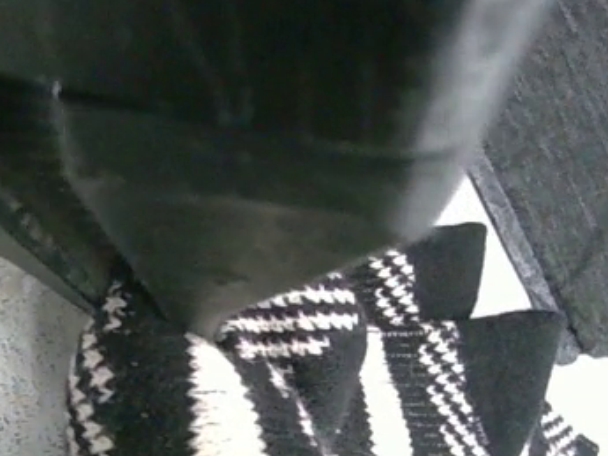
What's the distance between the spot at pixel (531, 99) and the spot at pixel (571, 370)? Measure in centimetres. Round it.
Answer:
Roughly 9 cm.
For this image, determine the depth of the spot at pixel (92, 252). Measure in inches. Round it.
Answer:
Roughly 3 in.
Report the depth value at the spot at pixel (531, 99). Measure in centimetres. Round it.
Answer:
Roughly 22 cm.
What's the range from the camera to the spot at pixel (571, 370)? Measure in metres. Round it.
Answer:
Roughly 0.24 m.
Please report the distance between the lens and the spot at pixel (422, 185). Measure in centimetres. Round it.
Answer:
Roughly 3 cm.
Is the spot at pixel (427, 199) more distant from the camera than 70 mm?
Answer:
No.
